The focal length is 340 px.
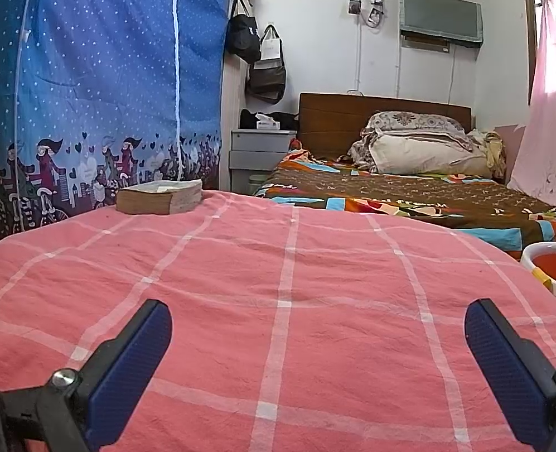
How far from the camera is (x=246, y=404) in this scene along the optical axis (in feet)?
0.482

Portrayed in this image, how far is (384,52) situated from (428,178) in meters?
1.285

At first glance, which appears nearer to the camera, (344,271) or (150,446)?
(150,446)

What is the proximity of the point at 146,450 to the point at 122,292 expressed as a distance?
13.3cm

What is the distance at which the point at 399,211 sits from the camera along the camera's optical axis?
85.3 centimetres

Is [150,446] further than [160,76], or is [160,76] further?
[160,76]

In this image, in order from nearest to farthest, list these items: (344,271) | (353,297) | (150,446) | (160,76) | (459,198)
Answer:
(150,446)
(353,297)
(344,271)
(160,76)
(459,198)

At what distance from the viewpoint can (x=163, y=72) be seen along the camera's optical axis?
1178mm

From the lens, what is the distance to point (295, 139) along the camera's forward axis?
250.0 centimetres

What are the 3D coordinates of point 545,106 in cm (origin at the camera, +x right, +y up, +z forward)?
(147.2, 65.3, 139.3)

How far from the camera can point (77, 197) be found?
824 mm

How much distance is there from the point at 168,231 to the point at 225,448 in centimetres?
27.5

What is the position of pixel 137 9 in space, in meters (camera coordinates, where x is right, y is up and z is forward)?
(-0.503, 0.721, 0.931)

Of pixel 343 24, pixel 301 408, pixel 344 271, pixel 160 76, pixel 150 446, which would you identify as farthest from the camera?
pixel 343 24

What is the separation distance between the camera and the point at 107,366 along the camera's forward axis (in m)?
0.074

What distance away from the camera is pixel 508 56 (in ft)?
5.918

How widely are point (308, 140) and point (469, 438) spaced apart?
2.614 meters

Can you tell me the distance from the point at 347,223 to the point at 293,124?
2.300 metres

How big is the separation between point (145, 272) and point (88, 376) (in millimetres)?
210

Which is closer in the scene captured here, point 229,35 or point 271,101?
point 229,35

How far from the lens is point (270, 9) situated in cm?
252.8

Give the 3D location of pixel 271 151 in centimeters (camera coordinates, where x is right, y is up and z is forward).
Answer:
(-5.1, 52.1, 237.3)

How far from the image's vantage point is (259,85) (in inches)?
102.51
